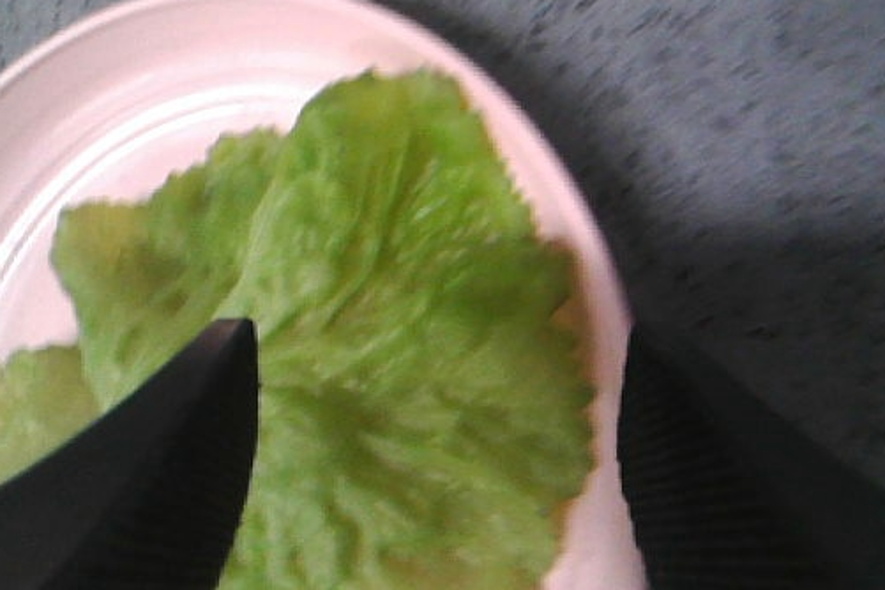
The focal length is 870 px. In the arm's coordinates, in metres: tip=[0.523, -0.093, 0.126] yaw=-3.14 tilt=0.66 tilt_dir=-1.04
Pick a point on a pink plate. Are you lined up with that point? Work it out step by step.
Pink plate: at (121, 101)
Where the gripper would land if lowered straight down: (533, 371)
Offset right in the picture ≈ -0.104 m
Offset up in the picture ≈ 0.061 m
Picture right, in the arm's axes = (cos(yaw), sin(yaw)) = (cos(-3.14), sin(-3.14)) = (-1.000, -0.002)
Picture up, in the arm's axes = (-sin(yaw), cos(yaw)) = (0.002, -1.000)
Move = offset right × picture right + offset up × picture up = -0.104 × (-1.000, -0.002) + 0.061 × (0.002, -1.000) = (0.104, -0.061) m
New position = tip + move = (0.523, -0.093) + (0.104, -0.061) = (0.627, -0.154) m
Distance to move = √(0.104² + (-0.061)²) = 0.121 m
Lined up (within 0.02 m)? 0.121 ≥ 0.02, so no
